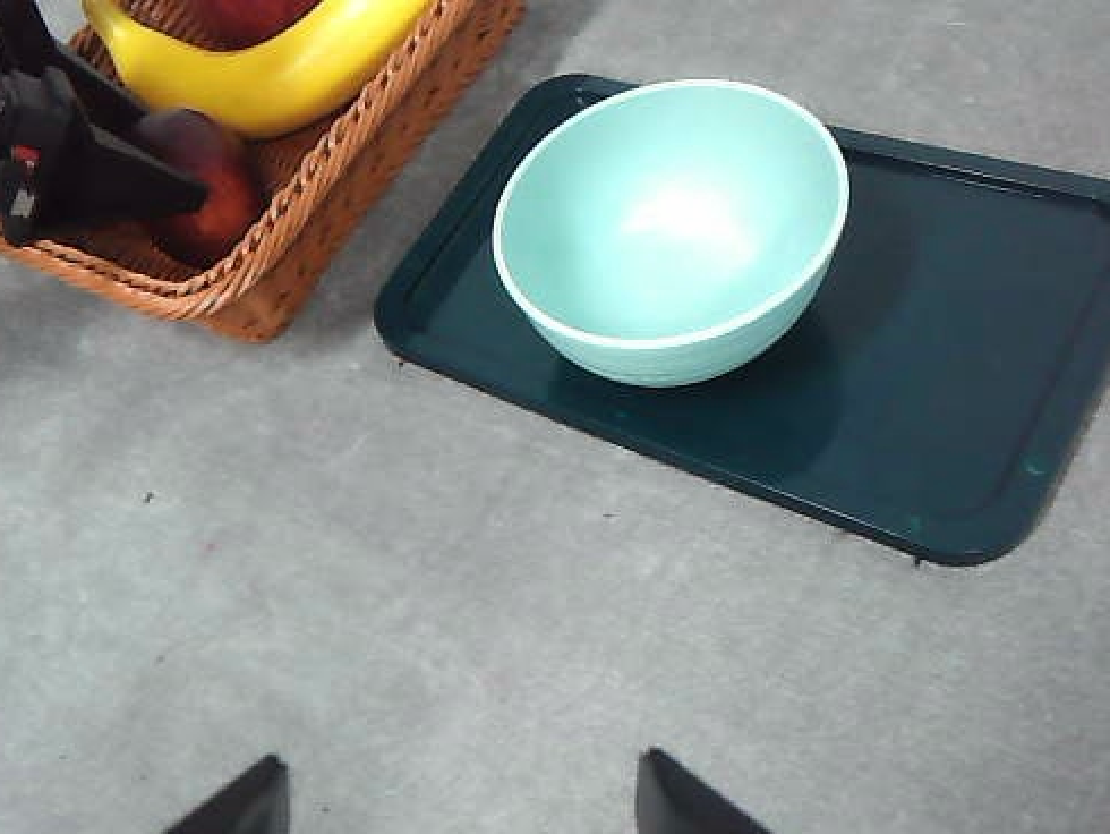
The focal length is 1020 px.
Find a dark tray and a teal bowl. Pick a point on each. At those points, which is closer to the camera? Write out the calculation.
Dark tray: pixel (916, 418), depth: about 35.1 cm
Teal bowl: pixel (669, 227), depth: about 40.4 cm
Compare the depths: 35.1 < 40.4
Answer: dark tray
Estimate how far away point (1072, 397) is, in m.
0.336
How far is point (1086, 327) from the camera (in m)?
0.346
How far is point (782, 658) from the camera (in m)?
0.330
